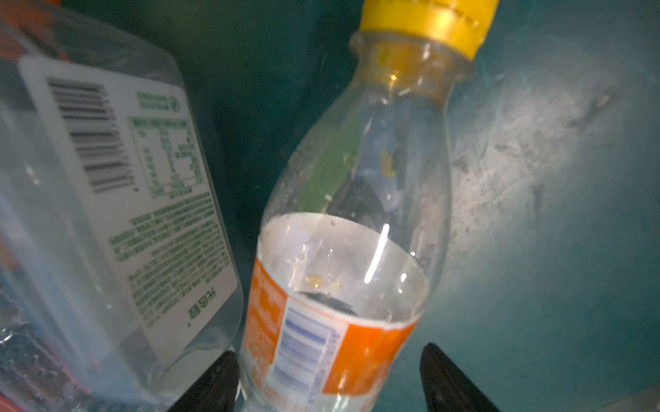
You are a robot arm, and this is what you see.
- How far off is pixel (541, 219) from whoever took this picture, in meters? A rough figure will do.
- Roughly 0.10 meters.
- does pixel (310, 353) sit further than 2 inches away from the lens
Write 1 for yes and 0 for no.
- 1
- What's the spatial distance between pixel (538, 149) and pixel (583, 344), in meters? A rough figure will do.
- Best guess: 0.10 meters.
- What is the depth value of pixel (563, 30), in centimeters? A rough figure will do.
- It's about 8 centimeters away.
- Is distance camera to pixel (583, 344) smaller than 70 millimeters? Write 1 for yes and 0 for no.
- 0
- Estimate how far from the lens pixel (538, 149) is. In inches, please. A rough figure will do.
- It's about 4 inches away.
